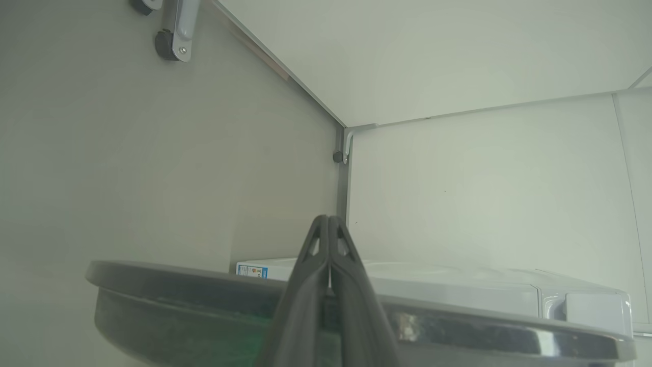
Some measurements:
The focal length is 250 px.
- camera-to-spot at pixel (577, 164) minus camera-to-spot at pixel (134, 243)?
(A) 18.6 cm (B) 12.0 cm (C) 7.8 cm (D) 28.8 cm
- (D) 28.8 cm
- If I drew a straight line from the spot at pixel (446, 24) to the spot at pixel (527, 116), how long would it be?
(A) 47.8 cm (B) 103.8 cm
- (A) 47.8 cm
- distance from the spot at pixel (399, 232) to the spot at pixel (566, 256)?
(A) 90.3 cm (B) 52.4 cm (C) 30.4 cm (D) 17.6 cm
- (B) 52.4 cm
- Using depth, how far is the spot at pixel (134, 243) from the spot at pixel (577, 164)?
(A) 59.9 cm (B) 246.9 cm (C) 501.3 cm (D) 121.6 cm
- (D) 121.6 cm
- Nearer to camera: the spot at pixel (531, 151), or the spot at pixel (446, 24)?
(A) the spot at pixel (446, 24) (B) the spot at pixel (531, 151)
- (A) the spot at pixel (446, 24)
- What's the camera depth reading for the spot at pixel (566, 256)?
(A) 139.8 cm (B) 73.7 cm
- (B) 73.7 cm
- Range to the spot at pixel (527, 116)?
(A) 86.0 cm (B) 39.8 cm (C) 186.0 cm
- (A) 86.0 cm
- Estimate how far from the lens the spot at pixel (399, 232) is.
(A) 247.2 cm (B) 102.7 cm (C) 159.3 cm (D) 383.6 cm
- (B) 102.7 cm
